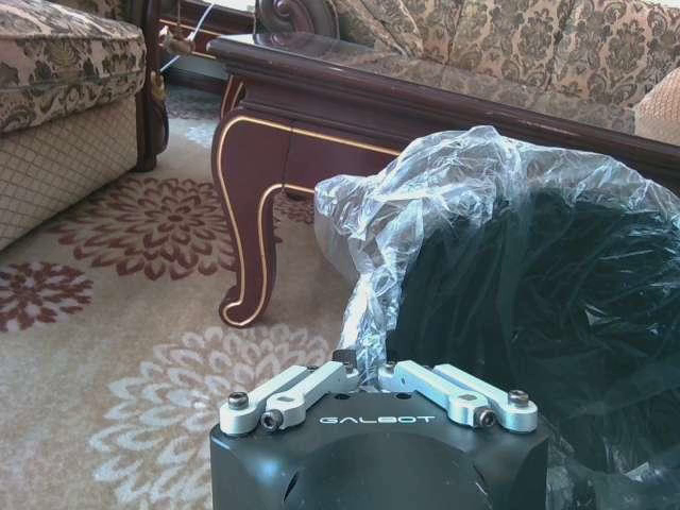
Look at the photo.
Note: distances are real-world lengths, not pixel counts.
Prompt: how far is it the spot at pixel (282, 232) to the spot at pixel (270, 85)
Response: about 24.2 inches

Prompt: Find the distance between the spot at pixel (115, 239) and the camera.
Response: about 37.8 inches

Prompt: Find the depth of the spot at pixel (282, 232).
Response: about 45.7 inches

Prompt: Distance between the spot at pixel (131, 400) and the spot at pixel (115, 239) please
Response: about 18.8 inches

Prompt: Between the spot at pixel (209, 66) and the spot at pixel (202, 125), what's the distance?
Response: about 26.5 inches

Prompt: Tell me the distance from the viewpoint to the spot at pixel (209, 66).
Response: about 90.6 inches

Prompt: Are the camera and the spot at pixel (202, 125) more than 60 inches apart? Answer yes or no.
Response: yes

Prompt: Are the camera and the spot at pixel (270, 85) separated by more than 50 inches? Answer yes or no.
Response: no

